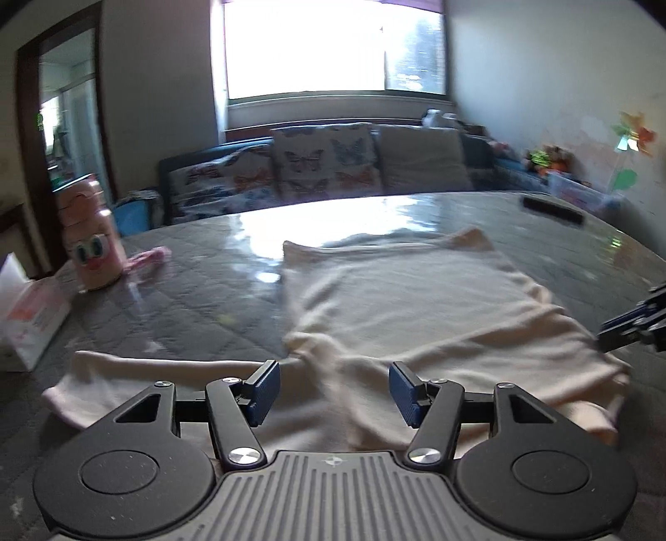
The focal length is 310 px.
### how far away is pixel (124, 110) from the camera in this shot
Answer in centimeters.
139.2 cm

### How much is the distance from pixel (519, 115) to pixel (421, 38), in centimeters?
133.0 cm

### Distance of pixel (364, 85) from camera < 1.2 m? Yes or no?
no

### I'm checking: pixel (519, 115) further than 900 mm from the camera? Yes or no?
yes

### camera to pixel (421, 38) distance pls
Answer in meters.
2.171 m

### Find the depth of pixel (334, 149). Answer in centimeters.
167.6 cm

